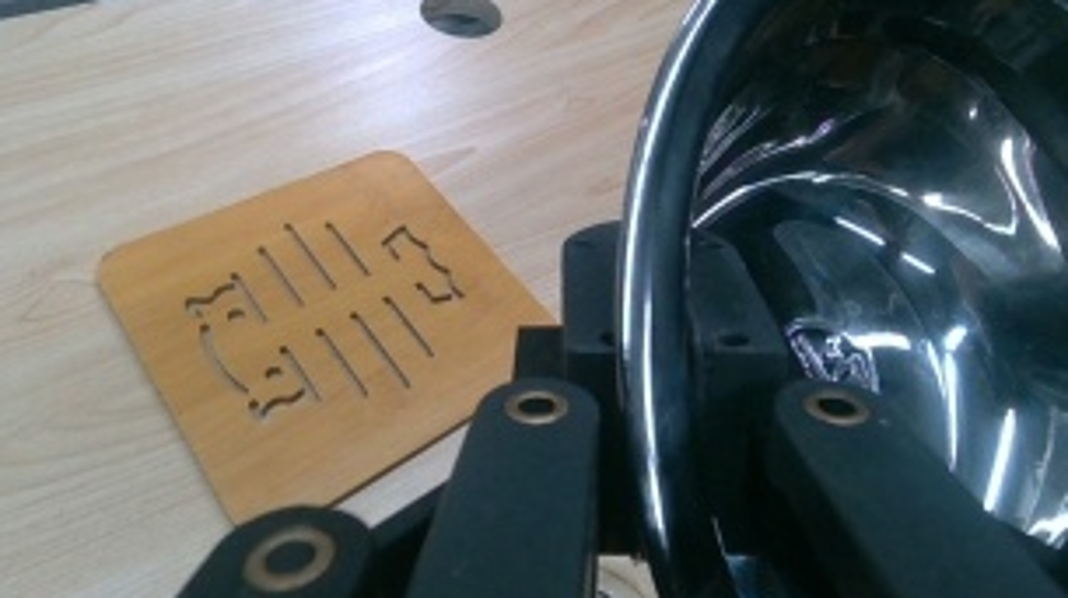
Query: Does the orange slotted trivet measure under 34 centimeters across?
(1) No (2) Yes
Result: (2) Yes
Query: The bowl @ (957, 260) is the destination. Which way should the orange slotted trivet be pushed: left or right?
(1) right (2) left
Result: (1) right
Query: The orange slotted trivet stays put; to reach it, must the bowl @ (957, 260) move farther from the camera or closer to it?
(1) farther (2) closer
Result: (1) farther
